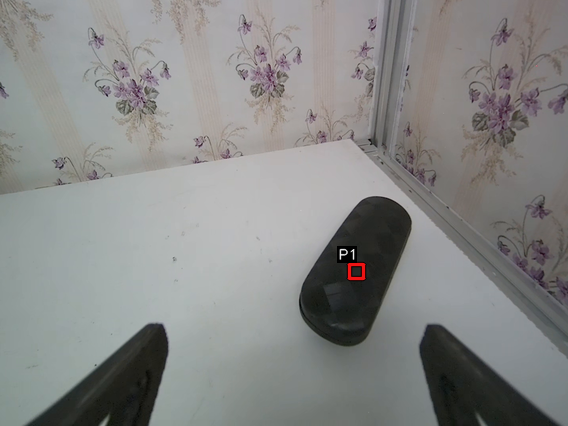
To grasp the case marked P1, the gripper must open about six centimetres.
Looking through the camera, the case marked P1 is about twenty-two centimetres away.
